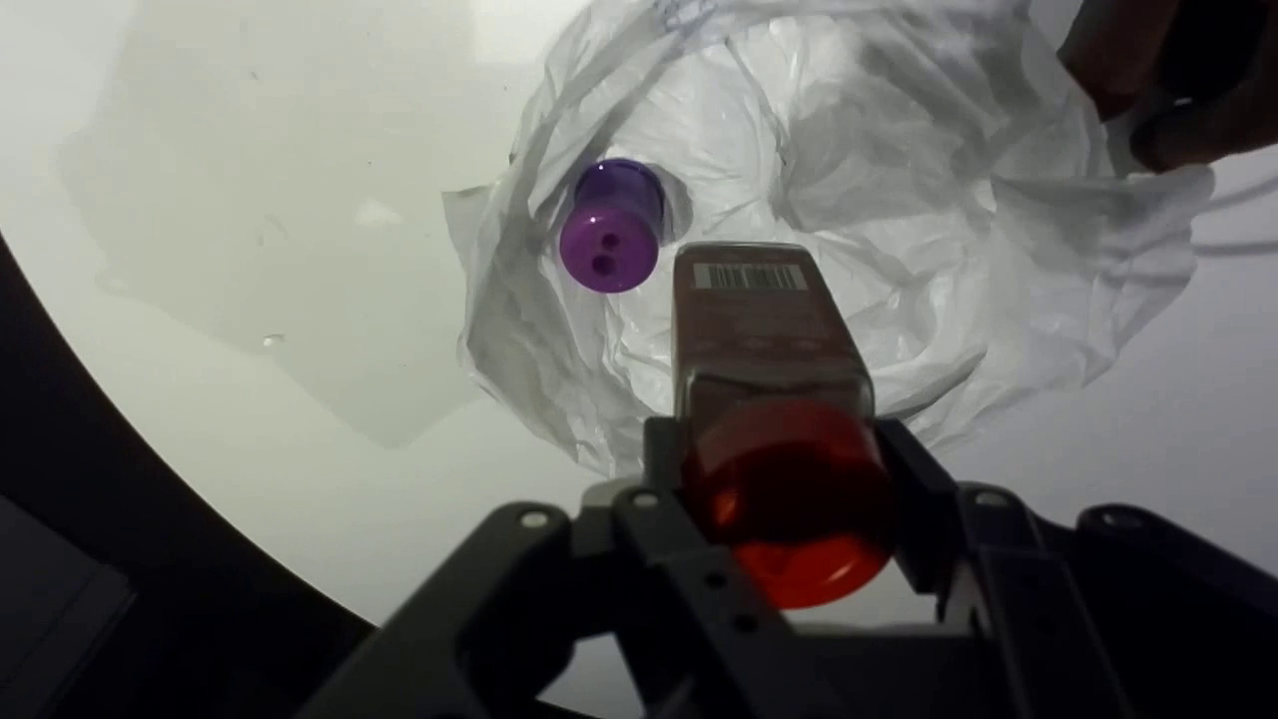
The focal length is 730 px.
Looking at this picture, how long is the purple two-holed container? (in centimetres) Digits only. 6.7
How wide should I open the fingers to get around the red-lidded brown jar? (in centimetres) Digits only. 4.0
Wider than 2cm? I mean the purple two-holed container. yes
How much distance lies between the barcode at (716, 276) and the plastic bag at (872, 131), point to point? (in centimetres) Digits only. 17.2
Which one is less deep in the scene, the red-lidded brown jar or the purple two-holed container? red-lidded brown jar
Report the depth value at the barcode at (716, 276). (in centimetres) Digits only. 20.1
